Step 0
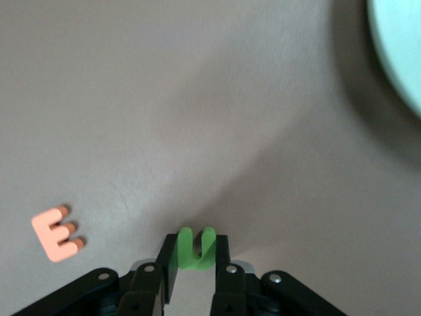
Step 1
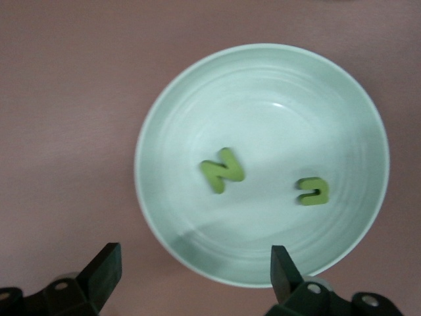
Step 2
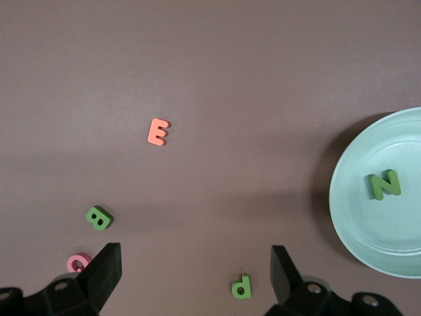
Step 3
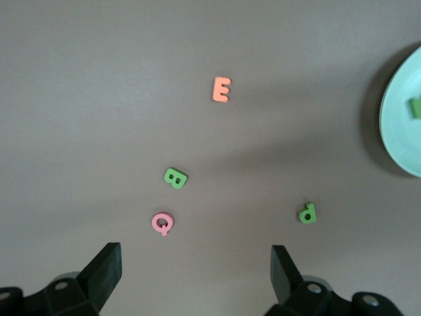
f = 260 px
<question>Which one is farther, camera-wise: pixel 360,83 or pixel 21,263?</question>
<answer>pixel 21,263</answer>
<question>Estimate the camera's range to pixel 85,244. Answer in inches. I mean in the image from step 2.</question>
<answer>~14.1 in</answer>
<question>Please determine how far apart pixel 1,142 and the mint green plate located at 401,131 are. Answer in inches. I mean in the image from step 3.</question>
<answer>~23.1 in</answer>
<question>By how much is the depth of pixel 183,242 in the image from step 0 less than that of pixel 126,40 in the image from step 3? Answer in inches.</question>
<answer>7.2 in</answer>
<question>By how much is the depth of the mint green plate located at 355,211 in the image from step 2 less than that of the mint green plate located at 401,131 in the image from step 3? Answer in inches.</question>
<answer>2.1 in</answer>
